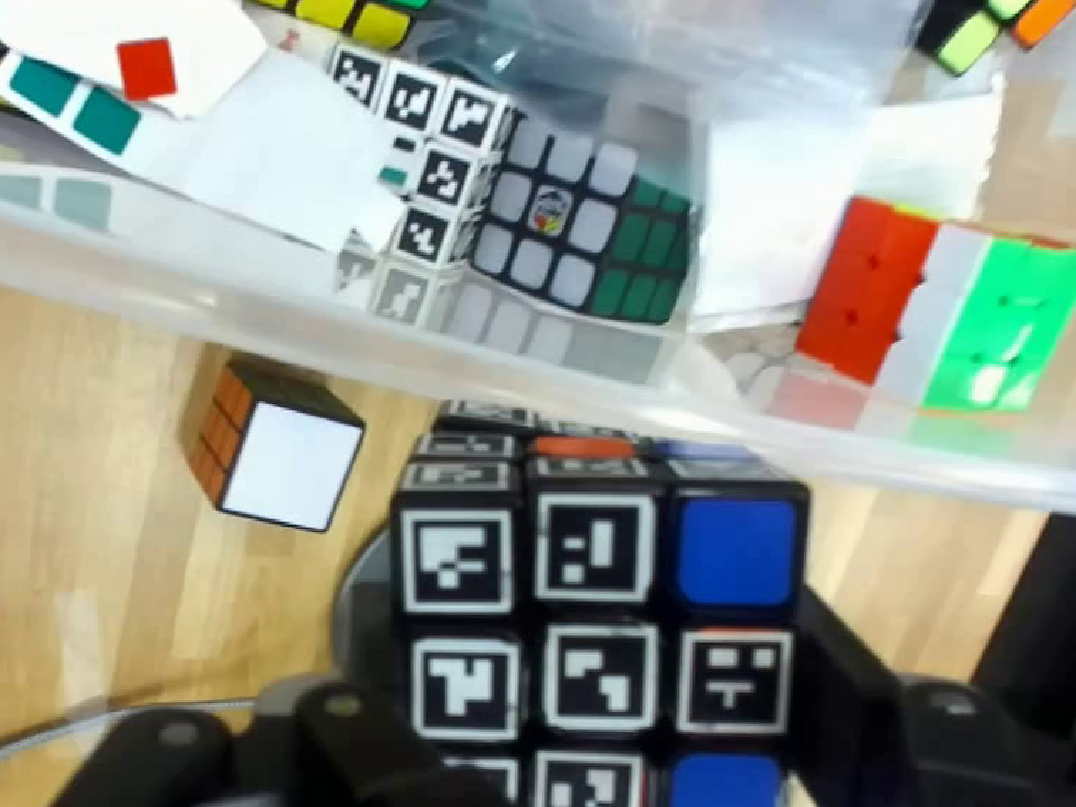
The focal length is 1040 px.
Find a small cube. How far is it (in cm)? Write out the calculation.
Location: (276, 443)
Edge pixels: (201, 425), (349, 474)
Size in the image = sqrt((349 - 201)^2 + (474 - 425)^2) = 156 px
Real size ≈ 7.2 cm
Distance from the camera = focal length * real size / size in the image = 1040 * 7.2 / 156 = 48.0 cm
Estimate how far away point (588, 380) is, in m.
0.212
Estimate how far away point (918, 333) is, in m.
0.325
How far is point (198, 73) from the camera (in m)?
0.287
